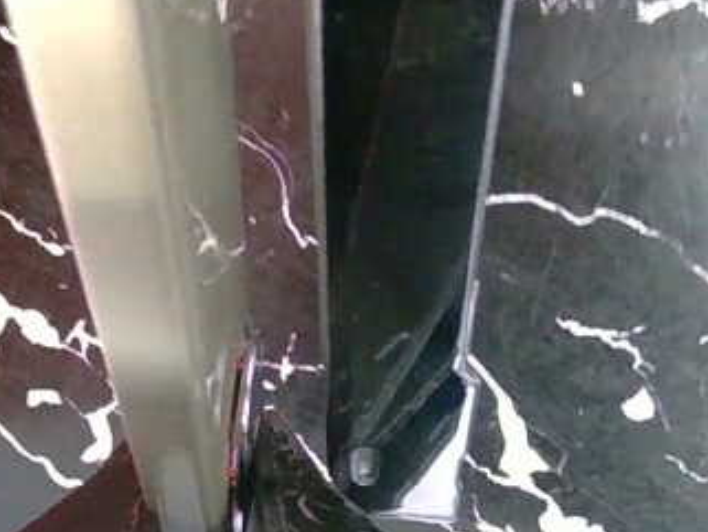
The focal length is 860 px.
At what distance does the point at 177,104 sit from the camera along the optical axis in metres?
0.07

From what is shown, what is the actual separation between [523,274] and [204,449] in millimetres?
107

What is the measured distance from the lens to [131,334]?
7.8 centimetres

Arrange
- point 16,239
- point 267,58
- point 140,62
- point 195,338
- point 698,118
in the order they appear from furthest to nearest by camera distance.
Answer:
1. point 16,239
2. point 267,58
3. point 698,118
4. point 195,338
5. point 140,62

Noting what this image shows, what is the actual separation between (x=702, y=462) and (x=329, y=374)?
0.08m

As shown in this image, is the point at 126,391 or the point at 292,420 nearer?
the point at 126,391

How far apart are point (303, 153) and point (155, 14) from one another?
134 mm

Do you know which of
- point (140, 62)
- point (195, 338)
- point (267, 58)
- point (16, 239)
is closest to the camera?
point (140, 62)

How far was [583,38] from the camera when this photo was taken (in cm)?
17.6

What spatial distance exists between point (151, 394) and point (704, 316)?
4.96 inches

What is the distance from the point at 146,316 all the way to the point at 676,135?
0.13 m

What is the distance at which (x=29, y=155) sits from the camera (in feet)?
0.72

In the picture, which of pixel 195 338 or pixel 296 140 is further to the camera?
pixel 296 140

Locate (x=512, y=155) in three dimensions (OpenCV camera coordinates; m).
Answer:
(0.031, -0.022, 0.182)

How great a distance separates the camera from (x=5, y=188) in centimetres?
22.3

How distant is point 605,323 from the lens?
180 millimetres

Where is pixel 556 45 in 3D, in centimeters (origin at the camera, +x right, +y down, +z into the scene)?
(3.9, -4.3, 17.8)

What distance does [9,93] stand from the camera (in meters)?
0.22

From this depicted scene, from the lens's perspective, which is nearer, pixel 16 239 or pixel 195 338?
pixel 195 338

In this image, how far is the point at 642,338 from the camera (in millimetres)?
179

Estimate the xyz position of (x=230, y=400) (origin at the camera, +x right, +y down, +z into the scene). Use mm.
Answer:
(-15, 17, 104)

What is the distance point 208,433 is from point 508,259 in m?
0.11

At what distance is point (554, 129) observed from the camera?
0.18 meters
